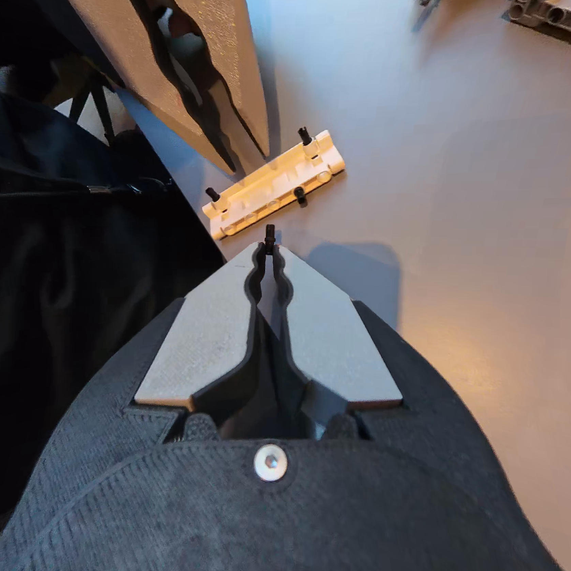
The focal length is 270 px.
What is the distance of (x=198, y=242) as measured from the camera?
255 mm

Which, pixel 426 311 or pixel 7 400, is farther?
pixel 7 400

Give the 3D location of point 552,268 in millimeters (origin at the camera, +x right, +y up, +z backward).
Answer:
(109, 8, -120)

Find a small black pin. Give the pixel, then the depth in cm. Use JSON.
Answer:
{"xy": [268, 235], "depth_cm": 14.7}

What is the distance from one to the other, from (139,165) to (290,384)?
0.836ft

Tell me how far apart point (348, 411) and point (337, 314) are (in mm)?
33

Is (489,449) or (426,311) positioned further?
(426,311)

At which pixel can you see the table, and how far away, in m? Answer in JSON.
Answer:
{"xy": [439, 194], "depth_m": 0.138}

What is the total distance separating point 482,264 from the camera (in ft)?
0.42

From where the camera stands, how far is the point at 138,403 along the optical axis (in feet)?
0.21

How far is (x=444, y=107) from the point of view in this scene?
5.55 inches

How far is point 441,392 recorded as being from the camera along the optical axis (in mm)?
70

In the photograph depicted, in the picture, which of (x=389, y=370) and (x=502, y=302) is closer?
(x=389, y=370)

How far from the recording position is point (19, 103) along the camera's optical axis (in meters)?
0.21

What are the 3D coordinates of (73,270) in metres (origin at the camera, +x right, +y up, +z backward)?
(-0.145, 0.011, -0.178)

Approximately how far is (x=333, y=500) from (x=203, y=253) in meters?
0.24

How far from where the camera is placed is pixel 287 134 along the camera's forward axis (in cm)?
17.1

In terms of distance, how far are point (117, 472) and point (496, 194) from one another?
0.17 metres

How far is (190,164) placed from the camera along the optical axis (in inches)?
7.73
